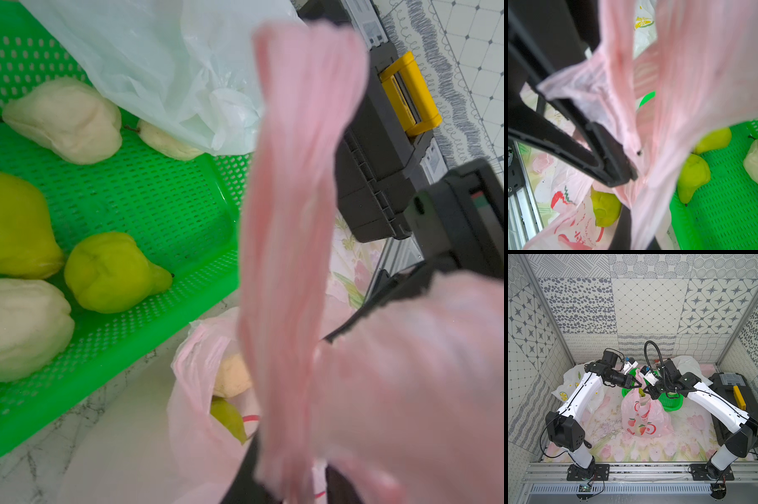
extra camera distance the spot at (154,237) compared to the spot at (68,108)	3.4 in
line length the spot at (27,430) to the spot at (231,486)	7.8 in
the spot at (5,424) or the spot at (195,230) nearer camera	The spot at (5,424)
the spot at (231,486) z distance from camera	2.5 in
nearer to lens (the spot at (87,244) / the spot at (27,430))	The spot at (27,430)
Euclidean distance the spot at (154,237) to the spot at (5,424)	7.8 in
